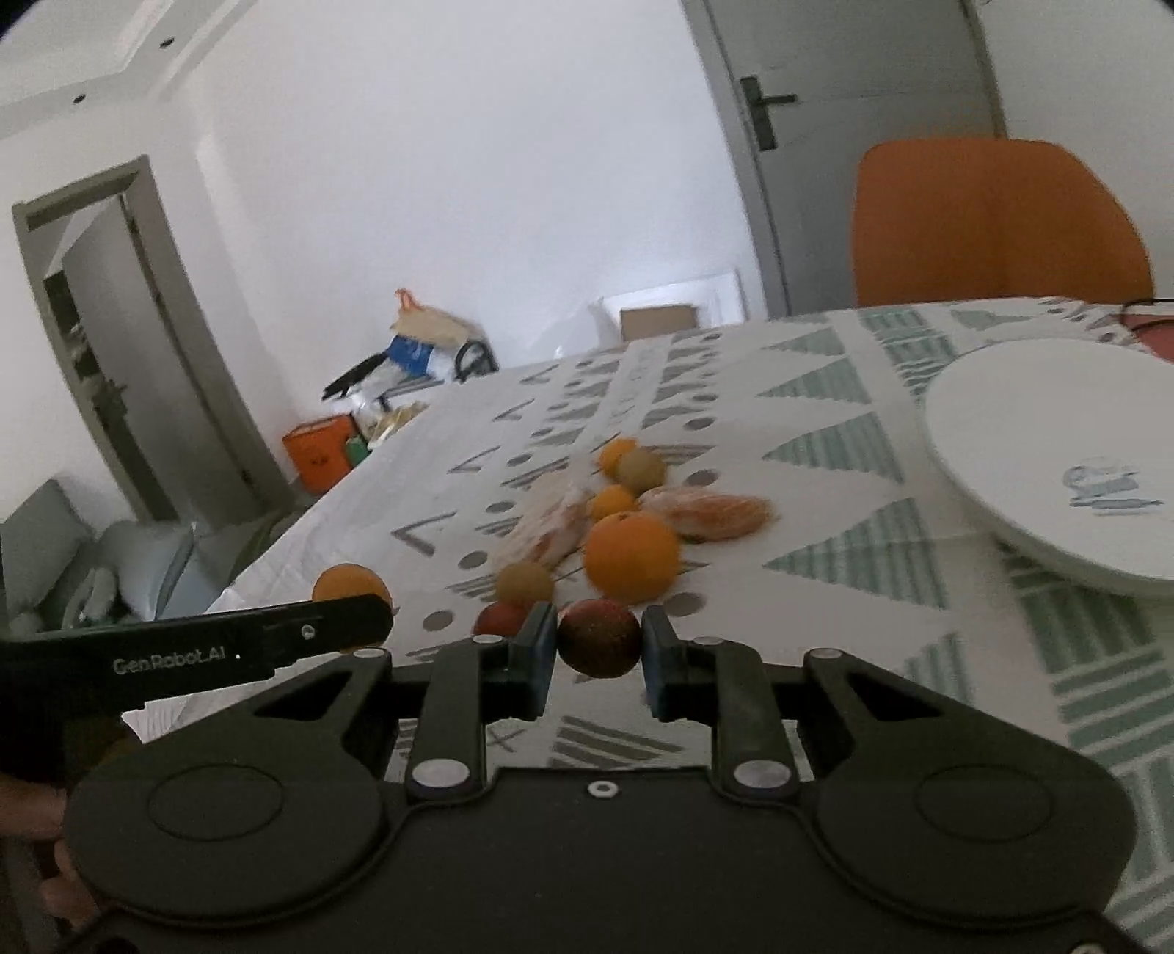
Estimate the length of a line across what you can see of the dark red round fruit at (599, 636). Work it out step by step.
Actual size ≈ 1.8 cm
Opposite edges: (599, 599), (599, 678)
Apparent size = 678 − 599 = 79 px
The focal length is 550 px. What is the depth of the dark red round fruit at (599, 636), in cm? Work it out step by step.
Distance from the camera = focal length × actual size ÷ apparent size = 550 × 1.8 ÷ 79 = 12.5 cm
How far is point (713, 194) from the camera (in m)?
1.46
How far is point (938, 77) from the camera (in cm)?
102.0
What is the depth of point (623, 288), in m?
1.72
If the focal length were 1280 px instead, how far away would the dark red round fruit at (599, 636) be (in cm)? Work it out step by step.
Distance from the camera = focal length × actual size ÷ apparent size = 1280 × 1.8 ÷ 79 = 29.2 cm
